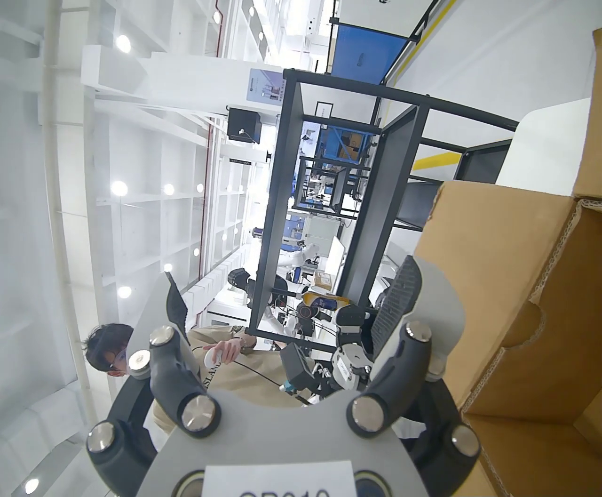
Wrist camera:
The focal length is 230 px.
Next: the spot at pixel (253, 68) or the spot at pixel (479, 233), which is closer to the camera?
1. the spot at pixel (479, 233)
2. the spot at pixel (253, 68)
1
In this picture, how far from the camera is the spot at pixel (463, 405)?
1. 0.226 metres
2. 0.154 metres
3. 0.484 metres
4. 0.330 metres
1
what depth is the spot at pixel (537, 189) at
1. 0.630 metres
2. 0.184 metres
3. 0.099 metres
4. 0.340 metres
4
Work out how much farther the spot at pixel (467, 265) lies from the camera than the spot at pixel (540, 226) does.
1. 0.039 metres
2. 0.028 metres
1
